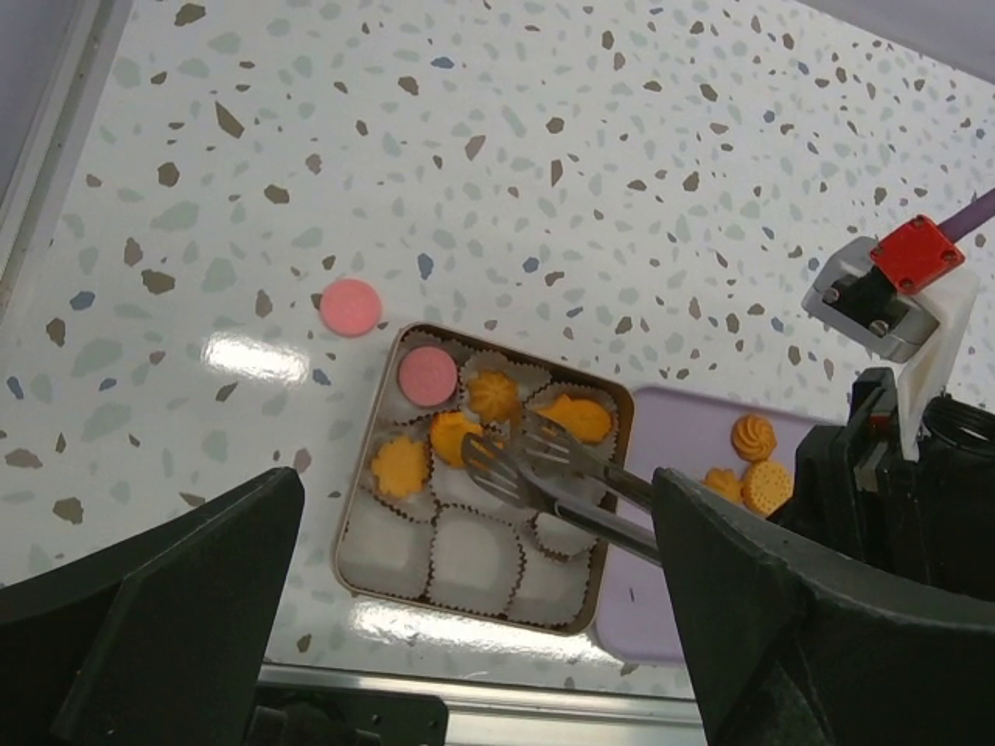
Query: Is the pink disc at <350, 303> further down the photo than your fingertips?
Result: no
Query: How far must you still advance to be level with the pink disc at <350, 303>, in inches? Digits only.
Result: 10.5
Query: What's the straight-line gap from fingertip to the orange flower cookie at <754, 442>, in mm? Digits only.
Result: 440
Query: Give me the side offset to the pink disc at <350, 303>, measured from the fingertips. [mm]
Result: left by 109
